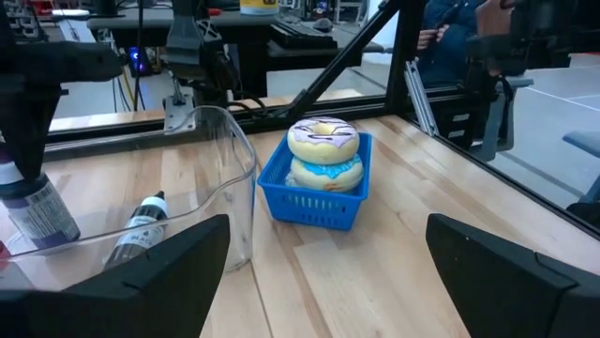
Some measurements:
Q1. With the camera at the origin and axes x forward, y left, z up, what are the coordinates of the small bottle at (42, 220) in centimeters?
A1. (26.5, 22.9, -4.2)

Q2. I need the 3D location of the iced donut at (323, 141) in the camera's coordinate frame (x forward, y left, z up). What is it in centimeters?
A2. (32.1, -2.2, 3.2)

